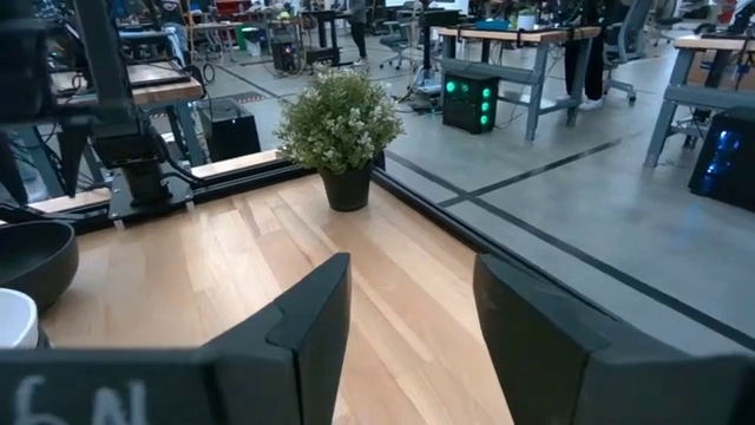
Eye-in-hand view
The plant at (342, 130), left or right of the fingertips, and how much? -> 5.7 cm to the left to line up with the plant at (342, 130).
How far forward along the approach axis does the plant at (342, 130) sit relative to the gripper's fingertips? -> About 43.4 cm, forward only.
